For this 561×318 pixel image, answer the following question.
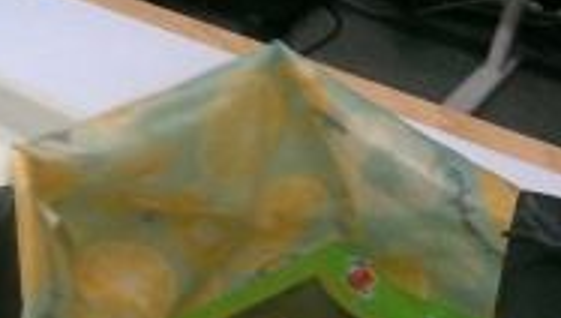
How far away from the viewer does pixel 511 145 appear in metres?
0.484

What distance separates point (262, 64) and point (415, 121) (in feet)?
0.881

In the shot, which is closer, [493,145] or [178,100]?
[178,100]

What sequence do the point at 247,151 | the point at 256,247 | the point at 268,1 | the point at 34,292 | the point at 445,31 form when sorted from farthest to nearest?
the point at 445,31, the point at 268,1, the point at 256,247, the point at 247,151, the point at 34,292

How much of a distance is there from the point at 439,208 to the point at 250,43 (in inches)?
14.29

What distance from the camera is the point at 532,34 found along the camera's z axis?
6.479 ft

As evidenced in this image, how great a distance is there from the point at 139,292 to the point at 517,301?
19.6 centimetres

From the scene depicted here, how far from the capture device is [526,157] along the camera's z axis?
0.472 m

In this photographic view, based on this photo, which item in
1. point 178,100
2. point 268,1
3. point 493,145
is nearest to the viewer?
point 178,100

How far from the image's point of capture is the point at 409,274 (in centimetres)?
28.6

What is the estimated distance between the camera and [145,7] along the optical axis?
607 mm

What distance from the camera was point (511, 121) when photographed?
167.3 cm

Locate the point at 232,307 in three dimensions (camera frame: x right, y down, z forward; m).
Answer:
(-0.021, 0.064, 0.279)

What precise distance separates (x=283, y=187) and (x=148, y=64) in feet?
0.815

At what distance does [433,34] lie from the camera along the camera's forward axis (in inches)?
78.06

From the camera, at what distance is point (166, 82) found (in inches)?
18.99

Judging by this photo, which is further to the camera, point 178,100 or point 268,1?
point 268,1

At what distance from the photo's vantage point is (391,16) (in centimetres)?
205.7

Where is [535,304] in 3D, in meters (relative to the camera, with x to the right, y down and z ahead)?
(0.034, 0.020, 0.092)

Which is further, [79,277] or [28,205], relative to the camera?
[79,277]

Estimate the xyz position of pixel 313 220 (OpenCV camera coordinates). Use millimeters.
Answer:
(14, 29, 305)

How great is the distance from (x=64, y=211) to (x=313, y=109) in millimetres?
102

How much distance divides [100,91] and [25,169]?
27.5cm
